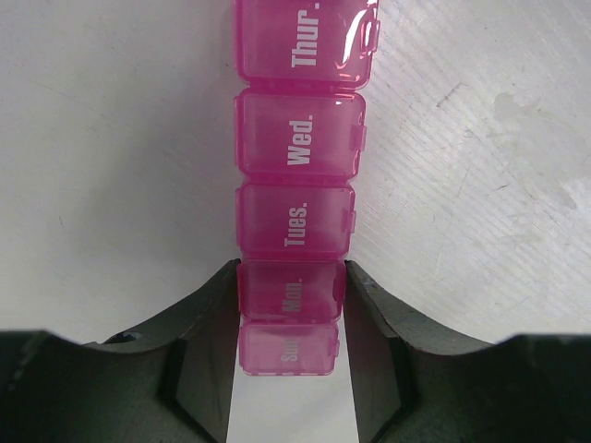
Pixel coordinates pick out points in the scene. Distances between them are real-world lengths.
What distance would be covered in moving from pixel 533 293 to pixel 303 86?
0.453ft

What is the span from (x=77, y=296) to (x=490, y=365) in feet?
0.565

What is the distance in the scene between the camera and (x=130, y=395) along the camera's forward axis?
0.177 feet

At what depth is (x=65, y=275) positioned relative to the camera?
157mm

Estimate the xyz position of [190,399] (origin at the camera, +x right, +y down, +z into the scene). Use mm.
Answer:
(-22, 35, 74)

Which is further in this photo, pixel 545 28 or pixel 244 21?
pixel 545 28

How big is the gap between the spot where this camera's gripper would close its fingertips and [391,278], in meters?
0.044

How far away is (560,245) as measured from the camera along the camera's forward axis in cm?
15.1

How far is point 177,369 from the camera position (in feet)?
0.218

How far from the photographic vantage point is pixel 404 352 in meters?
0.062

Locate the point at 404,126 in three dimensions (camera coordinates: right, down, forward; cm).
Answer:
(3.9, -3.6, 13.1)

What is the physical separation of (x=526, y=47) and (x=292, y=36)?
0.082 meters

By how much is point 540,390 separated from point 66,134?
154mm

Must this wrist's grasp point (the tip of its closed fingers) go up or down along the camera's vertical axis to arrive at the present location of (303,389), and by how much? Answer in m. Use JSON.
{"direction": "down", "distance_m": 0.067}

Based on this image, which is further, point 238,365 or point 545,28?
point 238,365

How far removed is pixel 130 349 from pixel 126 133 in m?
0.096

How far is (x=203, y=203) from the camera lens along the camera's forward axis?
0.143 meters

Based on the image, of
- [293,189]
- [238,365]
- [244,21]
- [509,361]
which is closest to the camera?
[509,361]

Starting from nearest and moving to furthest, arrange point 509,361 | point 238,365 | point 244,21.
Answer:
point 509,361
point 244,21
point 238,365

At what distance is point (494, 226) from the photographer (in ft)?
0.485

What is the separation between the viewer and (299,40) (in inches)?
3.85

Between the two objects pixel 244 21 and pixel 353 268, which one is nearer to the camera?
pixel 244 21

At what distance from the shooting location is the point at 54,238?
0.149 metres

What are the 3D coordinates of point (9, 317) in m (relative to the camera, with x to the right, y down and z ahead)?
(-0.134, 0.042, 0.166)

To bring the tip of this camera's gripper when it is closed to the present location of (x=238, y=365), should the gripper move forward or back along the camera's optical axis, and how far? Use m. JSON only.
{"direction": "forward", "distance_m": 0.029}

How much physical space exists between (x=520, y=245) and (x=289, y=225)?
0.332 feet

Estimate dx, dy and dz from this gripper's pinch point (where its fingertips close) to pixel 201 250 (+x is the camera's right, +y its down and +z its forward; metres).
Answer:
(-0.039, -0.007, 0.003)
